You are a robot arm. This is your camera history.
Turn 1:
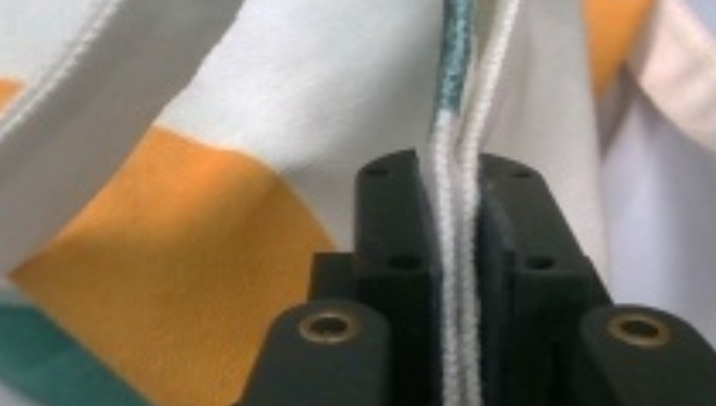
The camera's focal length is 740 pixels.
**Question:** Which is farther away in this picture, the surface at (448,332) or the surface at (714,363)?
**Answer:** surface at (448,332)

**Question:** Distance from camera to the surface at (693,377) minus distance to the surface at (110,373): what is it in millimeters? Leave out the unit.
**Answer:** -102

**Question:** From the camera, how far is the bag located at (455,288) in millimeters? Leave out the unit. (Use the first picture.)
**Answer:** 94

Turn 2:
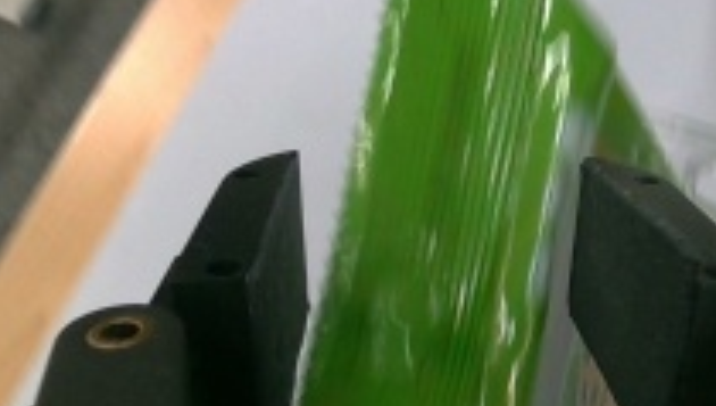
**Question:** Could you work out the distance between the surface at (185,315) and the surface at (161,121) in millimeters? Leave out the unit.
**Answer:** 257

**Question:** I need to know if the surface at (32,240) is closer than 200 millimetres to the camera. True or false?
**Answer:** false

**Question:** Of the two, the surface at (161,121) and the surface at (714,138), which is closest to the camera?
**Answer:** surface at (714,138)

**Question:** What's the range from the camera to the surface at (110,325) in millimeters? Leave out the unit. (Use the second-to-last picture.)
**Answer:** 155

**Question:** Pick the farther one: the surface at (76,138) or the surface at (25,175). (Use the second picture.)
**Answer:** surface at (25,175)

